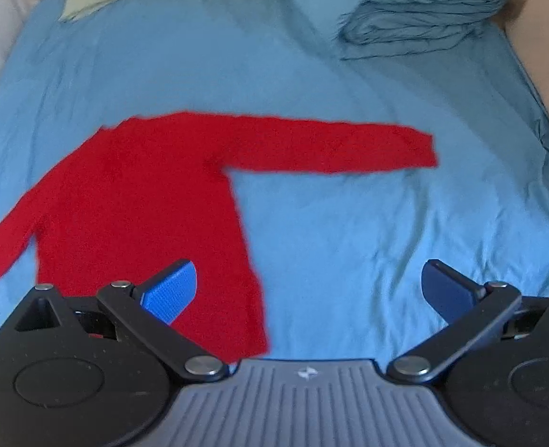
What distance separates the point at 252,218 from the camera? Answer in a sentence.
It's roughly 65.5 cm from the lens.
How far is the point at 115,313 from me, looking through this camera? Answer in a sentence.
The camera is 7.9 cm from the point at 115,313.
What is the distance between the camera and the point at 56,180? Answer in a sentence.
It's 76.2 cm away.
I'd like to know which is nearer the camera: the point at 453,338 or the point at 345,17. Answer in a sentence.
The nearer one is the point at 453,338.
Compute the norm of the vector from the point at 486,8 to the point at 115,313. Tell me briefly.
Close to 106.6 cm.
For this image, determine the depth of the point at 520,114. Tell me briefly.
Around 68.3 cm.
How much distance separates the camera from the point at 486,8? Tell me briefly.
Around 71.0 cm.
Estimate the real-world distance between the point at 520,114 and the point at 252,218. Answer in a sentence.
That's roughly 68.3 cm.
